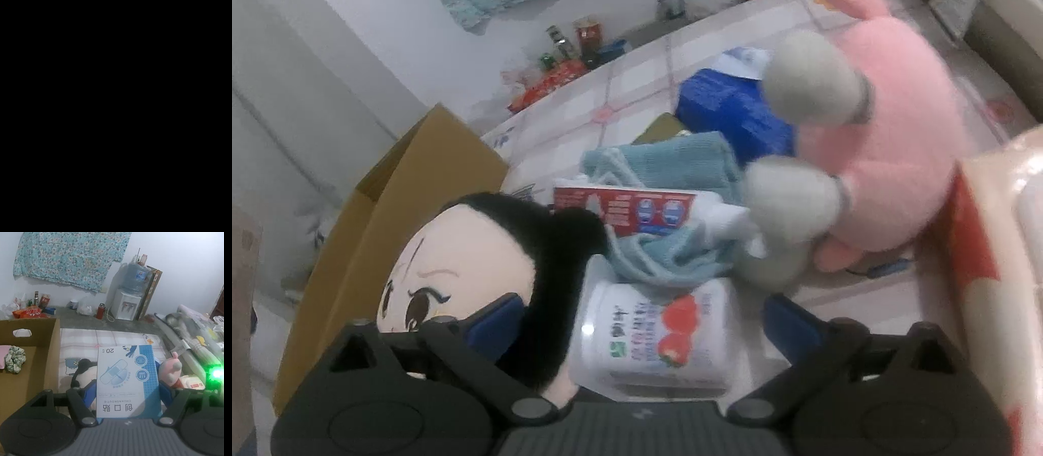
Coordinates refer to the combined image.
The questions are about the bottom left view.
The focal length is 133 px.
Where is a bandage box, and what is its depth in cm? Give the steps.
Location: (128, 381)
Edges: (96, 382), (158, 382)
Size in the image = 158 - 96 = 62 px
Real size ~ 6.3 cm
Distance from the camera = focal length * real size / size in the image = 133 * 6.3 / 62 = 13.5 cm
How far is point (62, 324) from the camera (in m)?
1.23
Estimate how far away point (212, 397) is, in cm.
7.8
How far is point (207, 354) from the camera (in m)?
0.45
